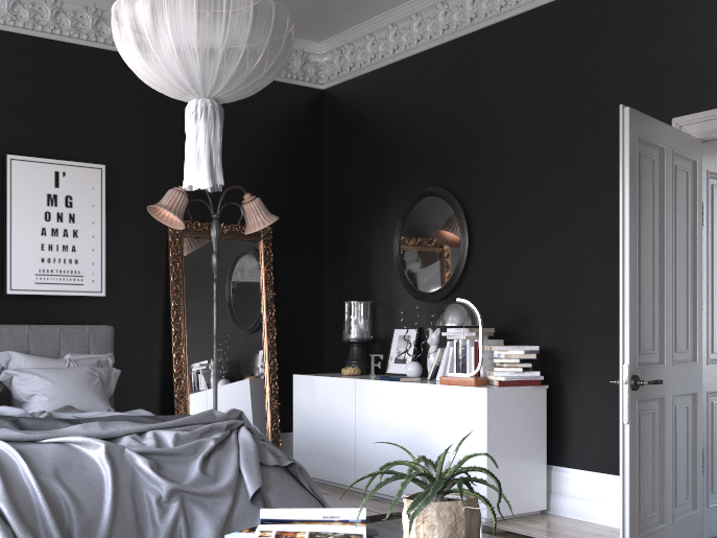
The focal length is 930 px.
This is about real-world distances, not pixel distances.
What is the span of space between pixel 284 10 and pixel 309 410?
4.31 metres

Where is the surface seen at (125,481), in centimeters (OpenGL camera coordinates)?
(-119, -108, -468)

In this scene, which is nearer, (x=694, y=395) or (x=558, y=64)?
(x=694, y=395)

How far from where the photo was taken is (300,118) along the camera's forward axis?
341 inches

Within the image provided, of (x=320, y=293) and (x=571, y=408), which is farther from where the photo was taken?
(x=320, y=293)

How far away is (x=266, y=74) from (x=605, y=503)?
11.7ft

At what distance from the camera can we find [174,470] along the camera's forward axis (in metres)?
4.85

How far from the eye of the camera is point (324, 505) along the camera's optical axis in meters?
5.31

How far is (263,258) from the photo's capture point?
8.28m

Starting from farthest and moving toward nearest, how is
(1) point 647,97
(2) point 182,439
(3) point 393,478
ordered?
1. (1) point 647,97
2. (2) point 182,439
3. (3) point 393,478

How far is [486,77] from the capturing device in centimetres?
700

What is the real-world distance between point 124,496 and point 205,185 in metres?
1.72

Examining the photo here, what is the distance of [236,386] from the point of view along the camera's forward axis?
7.97m

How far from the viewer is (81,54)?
7.52m

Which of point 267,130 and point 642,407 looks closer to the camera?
point 642,407

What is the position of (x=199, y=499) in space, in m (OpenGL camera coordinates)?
(-0.83, -1.21, -4.79)

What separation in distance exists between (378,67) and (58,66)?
262 centimetres

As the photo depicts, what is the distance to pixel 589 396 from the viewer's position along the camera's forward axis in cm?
604

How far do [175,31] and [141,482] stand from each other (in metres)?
2.29

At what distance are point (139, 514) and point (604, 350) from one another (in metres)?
3.10

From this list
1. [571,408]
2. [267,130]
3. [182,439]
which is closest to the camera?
[182,439]

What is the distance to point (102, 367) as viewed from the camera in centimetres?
721

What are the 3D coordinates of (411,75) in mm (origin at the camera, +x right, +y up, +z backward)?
(440, 1587, -7749)
